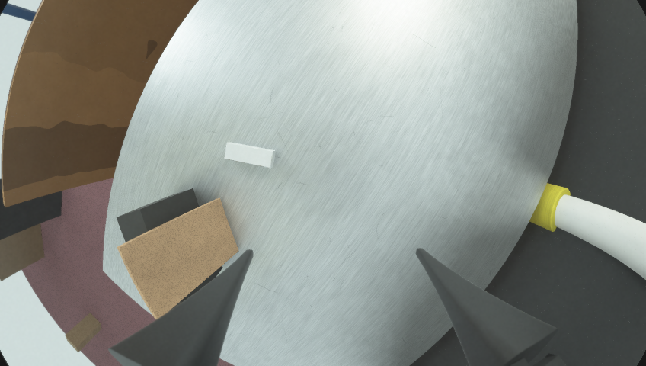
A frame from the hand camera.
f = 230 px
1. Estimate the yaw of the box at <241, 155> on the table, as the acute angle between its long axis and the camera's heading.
74°
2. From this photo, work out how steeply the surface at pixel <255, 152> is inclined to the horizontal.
1°
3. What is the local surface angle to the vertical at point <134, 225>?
90°
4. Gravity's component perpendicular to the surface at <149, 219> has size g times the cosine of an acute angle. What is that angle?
90°
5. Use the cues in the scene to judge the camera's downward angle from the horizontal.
80°
